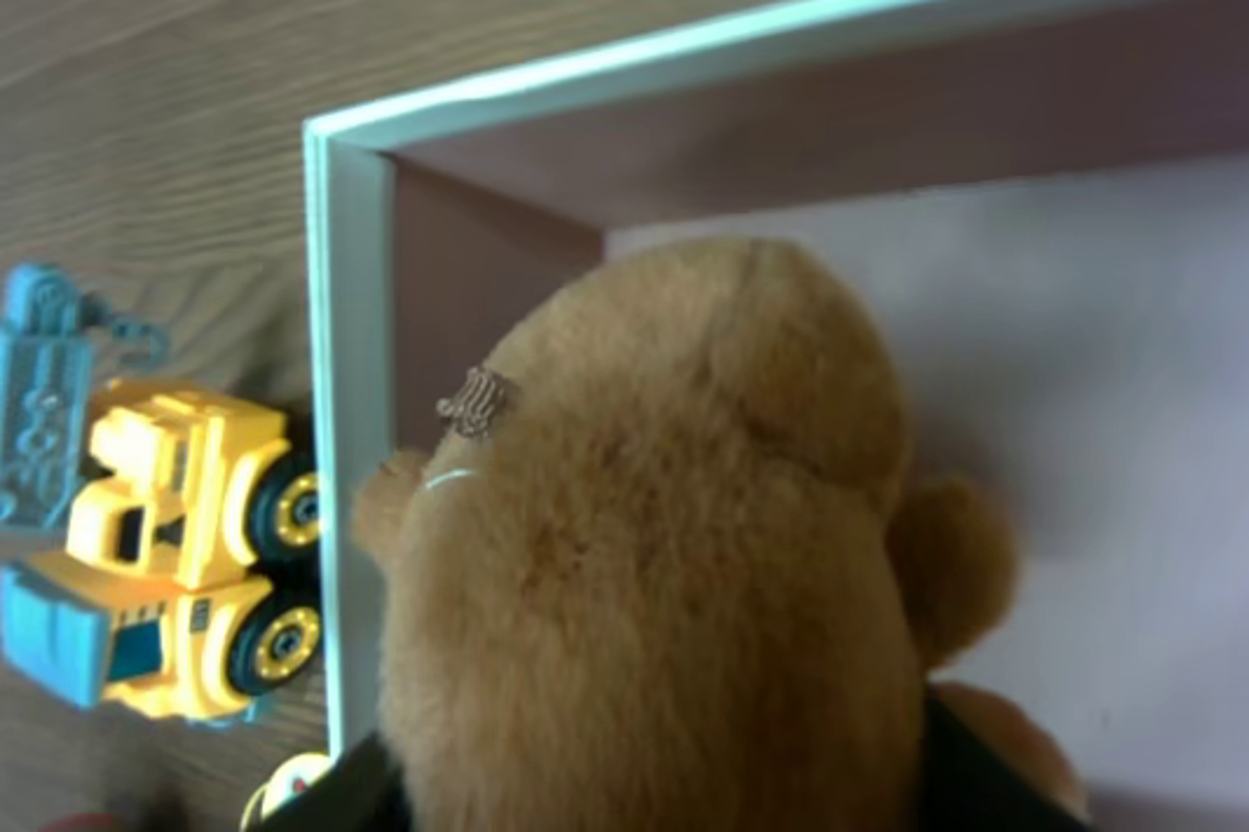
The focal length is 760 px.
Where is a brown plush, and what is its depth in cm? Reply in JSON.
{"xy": [687, 584], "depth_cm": 6.6}
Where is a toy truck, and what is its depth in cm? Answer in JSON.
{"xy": [162, 617], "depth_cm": 20.0}
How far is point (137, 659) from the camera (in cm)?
19.7
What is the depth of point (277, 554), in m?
0.218
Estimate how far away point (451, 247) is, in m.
0.133
